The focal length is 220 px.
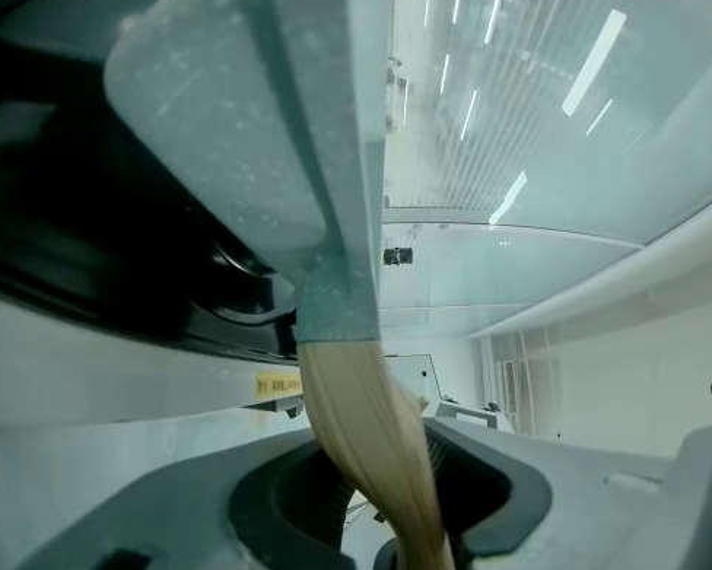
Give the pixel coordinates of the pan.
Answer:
(257, 120)

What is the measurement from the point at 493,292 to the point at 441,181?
1.152 meters

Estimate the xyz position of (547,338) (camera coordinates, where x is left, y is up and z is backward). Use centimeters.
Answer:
(-277.7, -72.7, -243.3)

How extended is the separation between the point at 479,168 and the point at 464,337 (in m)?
3.788

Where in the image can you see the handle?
[366,442]

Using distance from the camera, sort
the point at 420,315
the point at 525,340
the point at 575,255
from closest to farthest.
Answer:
the point at 575,255 < the point at 420,315 < the point at 525,340

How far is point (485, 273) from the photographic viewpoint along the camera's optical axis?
110.8cm

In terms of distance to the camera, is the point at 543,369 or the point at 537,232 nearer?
the point at 537,232

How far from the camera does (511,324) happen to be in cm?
241.2

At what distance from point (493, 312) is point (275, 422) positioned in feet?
7.440

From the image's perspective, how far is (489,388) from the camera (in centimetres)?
301.3

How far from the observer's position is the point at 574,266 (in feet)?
3.024

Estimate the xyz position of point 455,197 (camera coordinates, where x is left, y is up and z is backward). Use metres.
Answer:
(-0.309, 0.287, -0.645)

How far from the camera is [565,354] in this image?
6.753ft

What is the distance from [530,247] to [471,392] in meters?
3.523

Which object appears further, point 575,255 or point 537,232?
point 575,255

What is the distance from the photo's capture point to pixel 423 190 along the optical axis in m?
0.634

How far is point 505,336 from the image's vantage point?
3217 millimetres

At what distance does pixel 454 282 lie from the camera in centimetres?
124.9
